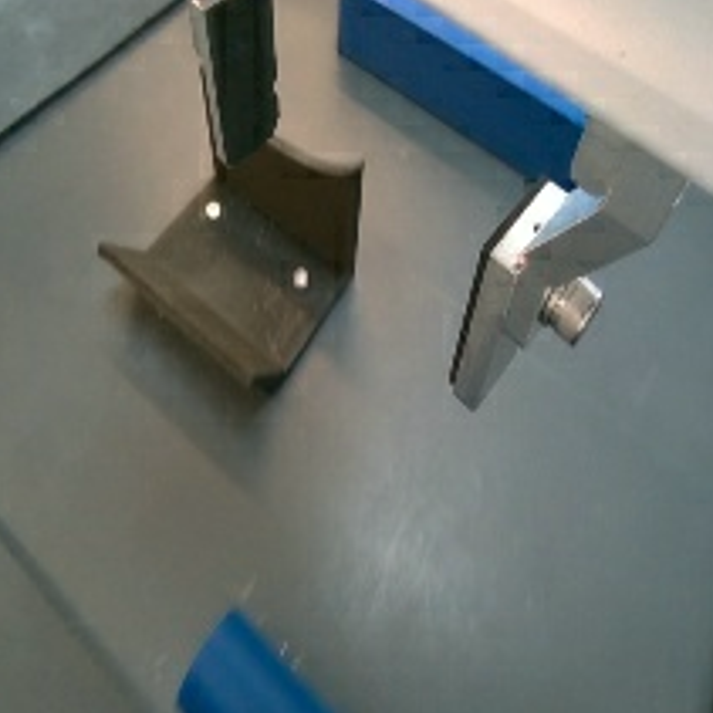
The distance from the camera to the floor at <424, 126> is 42.5 cm.
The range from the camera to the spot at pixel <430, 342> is 33.9 cm.
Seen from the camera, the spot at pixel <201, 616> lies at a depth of 26.0 cm.
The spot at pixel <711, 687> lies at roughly 26.7 cm from the camera.
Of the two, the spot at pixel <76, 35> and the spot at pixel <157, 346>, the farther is the spot at pixel <76, 35>.
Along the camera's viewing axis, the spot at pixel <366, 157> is 40.5 cm out.
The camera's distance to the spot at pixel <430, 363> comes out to 33.2 cm.
